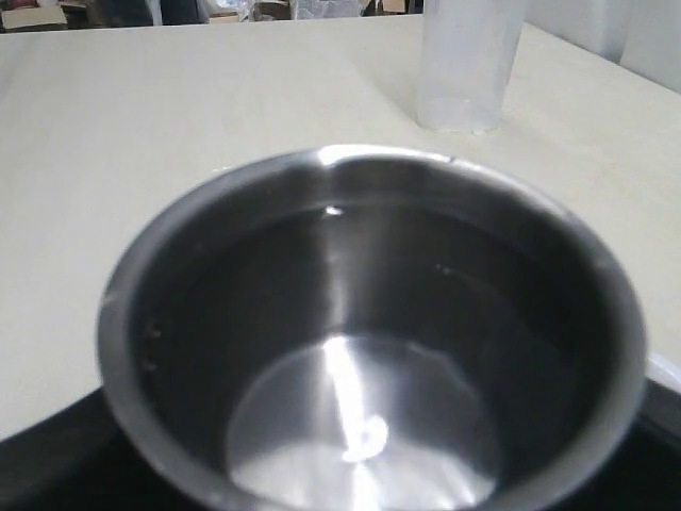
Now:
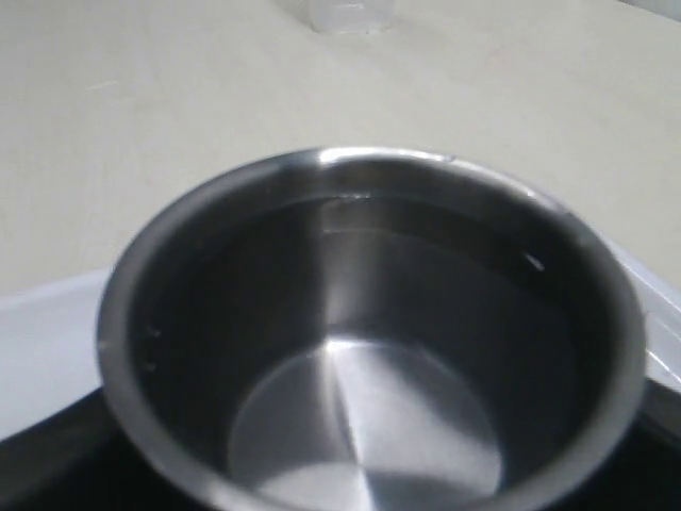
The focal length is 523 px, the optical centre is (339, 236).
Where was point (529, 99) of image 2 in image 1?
[645, 233]
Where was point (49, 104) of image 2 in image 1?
[170, 185]
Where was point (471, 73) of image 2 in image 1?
[582, 194]
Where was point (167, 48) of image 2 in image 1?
[278, 131]
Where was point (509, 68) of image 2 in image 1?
[621, 192]
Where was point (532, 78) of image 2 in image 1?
[647, 206]
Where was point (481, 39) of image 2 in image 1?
[590, 152]
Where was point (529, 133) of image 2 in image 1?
[647, 277]
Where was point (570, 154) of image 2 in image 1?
out of view
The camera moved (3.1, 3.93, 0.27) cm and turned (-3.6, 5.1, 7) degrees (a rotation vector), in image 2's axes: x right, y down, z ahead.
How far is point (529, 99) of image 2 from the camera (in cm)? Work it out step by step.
In image 1: (645, 233)
Lens distortion: small
Corrected for the turn = (645, 233) rotated by (3.6, -5.1, -7) degrees = (582, 168)
Shift in y = 168 - 99 = 69 px
Pixels from centre = 168 - 236 = -68 px
Depth = (focal length · move down - pixels from centre · move ahead) / shift = (523 · 3.93 - (-68) · 0.27) / 69 = (2055.39 - (-18.36)) / 69 = 2073.75 / 69 = 30.1 cm
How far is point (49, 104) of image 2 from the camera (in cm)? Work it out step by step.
In image 1: (170, 185)
Lens distortion: small
Corrected for the turn = (170, 185) rotated by (3.6, -5.1, -7) degrees = (108, 174)
Shift in y = 174 - 104 = 70 px
Pixels from centre = 174 - 236 = -62 px
Depth = (focal length · move down - pixels from centre · move ahead) / shift = (523 · 3.93 - (-62) · 0.27) / 70 = (2055.39 - (-16.74)) / 70 = 2072.13 / 70 = 29.6 cm
